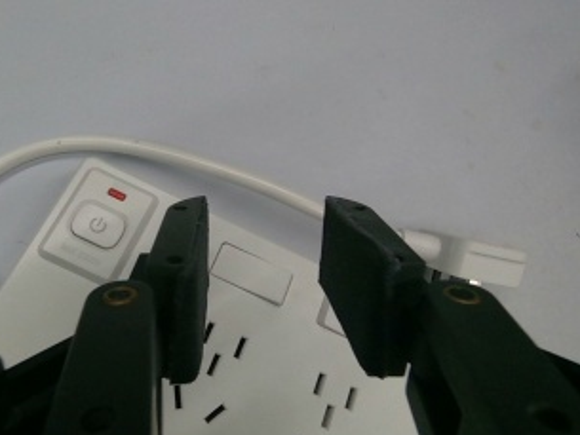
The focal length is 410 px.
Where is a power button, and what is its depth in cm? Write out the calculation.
Location: (99, 225)
Edge pixels: (77, 214), (120, 236)
Apparent size = sqrt((120 - 77)^2 + (236 - 214)^2) = 48 px
Actual size: about 1.7 cm
Depth = focal length * actual size / apparent size = 410 * 1.7 / 48 = 14.5 cm
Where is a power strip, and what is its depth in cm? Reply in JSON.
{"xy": [284, 397], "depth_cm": 14.4}
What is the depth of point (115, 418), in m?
0.050
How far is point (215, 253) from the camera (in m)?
0.155
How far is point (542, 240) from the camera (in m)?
0.219
